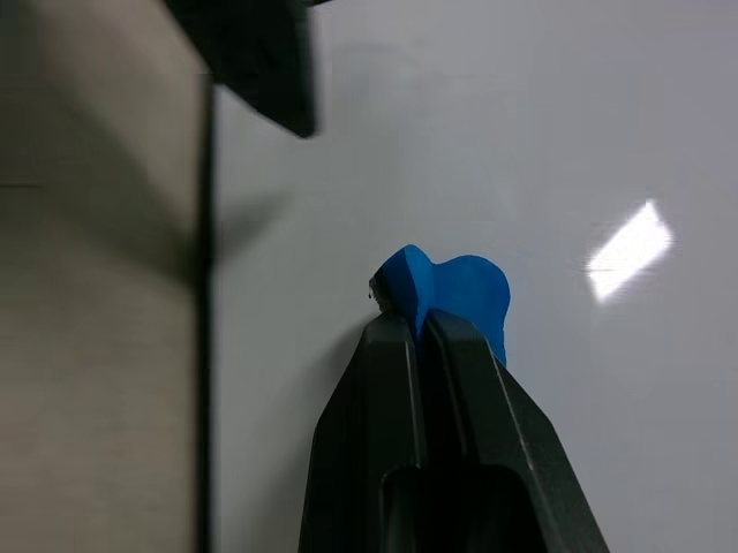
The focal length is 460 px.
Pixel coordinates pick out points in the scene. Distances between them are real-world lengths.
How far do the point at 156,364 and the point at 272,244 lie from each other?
4.4 cm

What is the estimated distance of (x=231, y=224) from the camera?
135 mm

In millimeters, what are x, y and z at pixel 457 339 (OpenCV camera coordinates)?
(15, 10, 75)

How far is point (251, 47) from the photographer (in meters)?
0.10

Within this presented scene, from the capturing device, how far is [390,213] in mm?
129

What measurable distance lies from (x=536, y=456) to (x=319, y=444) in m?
0.03

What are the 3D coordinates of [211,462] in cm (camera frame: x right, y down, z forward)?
(-3.5, 4.4, 10.6)

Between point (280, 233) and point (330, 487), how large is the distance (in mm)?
84

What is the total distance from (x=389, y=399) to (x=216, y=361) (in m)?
0.07

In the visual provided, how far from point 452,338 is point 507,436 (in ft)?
0.06

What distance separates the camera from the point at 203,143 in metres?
0.15

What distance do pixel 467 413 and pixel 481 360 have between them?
0.01 meters

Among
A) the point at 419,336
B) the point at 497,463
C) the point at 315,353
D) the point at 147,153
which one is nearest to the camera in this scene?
the point at 497,463

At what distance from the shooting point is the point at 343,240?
127 millimetres

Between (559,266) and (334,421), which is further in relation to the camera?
(559,266)

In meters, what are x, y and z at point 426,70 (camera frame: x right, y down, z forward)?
(0.021, -0.068, 0.149)

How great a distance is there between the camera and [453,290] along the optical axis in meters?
0.10

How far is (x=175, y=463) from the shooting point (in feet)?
0.36

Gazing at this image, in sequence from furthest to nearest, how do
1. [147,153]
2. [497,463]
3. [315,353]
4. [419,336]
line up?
1. [147,153]
2. [315,353]
3. [419,336]
4. [497,463]

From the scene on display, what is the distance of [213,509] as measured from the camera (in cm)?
10.2

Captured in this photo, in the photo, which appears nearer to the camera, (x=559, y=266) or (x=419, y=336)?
(x=419, y=336)

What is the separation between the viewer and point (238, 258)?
12.9 centimetres

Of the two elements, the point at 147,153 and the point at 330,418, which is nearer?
the point at 330,418
